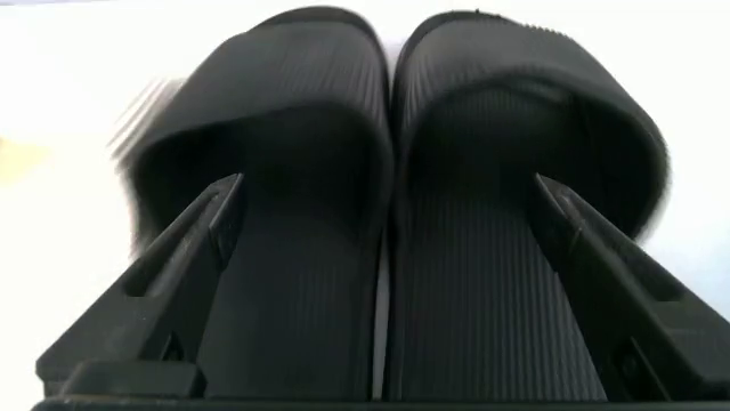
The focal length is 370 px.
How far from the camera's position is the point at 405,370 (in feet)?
0.537

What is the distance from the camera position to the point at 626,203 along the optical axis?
0.518ft

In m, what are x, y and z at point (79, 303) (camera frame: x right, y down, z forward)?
(-0.155, 0.054, 0.201)

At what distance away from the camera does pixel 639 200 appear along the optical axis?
15.1cm

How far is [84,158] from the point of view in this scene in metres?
0.243

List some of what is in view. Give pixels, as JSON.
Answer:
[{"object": "black slippers", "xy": [491, 126]}]

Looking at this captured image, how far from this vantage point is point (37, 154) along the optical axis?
24.7 centimetres

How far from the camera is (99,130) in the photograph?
250 millimetres

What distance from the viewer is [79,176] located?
0.237 meters

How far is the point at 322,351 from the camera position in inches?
6.79

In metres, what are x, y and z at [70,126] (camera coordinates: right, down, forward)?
(-0.202, -0.054, 0.254)

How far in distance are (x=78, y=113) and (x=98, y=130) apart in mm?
25
